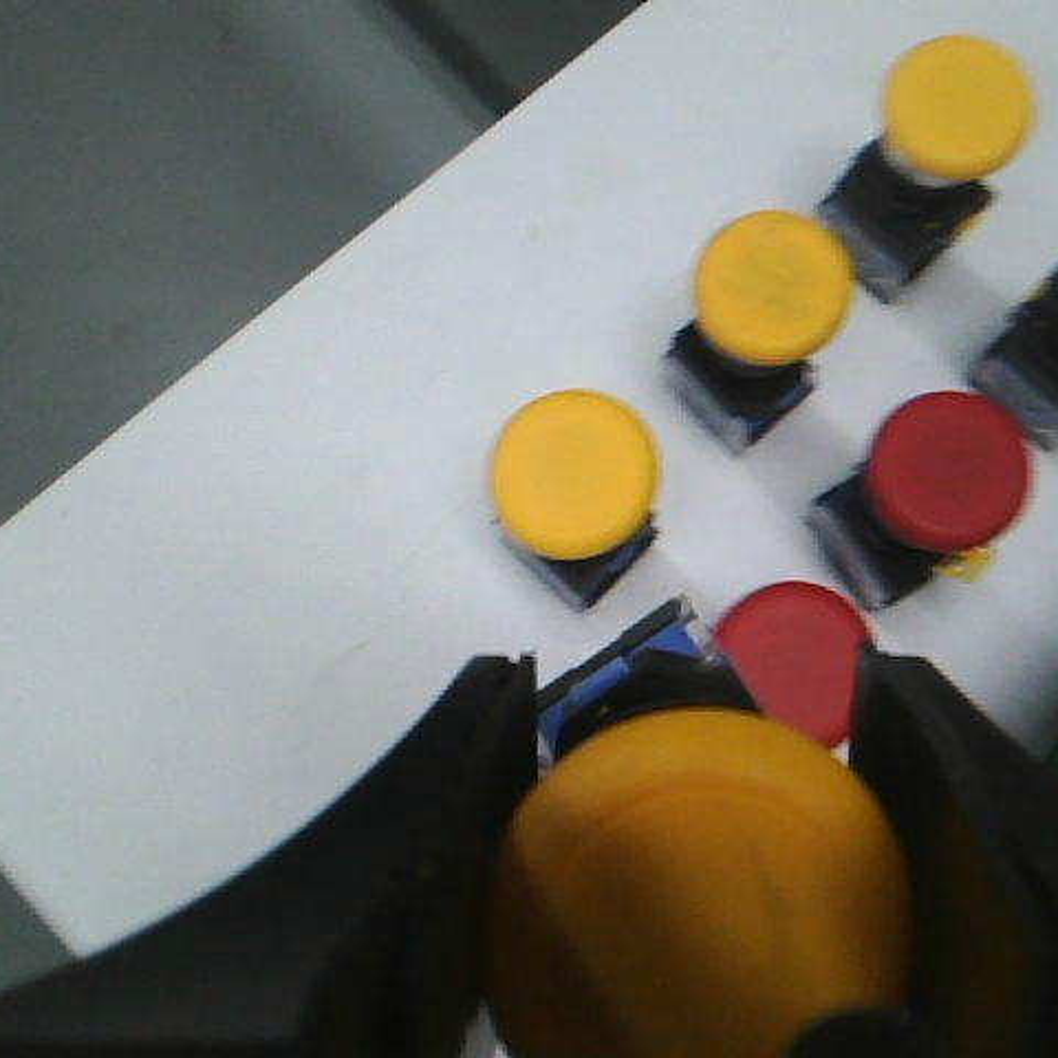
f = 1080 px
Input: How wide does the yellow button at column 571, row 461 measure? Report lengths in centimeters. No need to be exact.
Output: Just about 4 centimetres.
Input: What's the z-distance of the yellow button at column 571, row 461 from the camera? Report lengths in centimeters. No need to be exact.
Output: The camera is 24 centimetres from the yellow button at column 571, row 461.
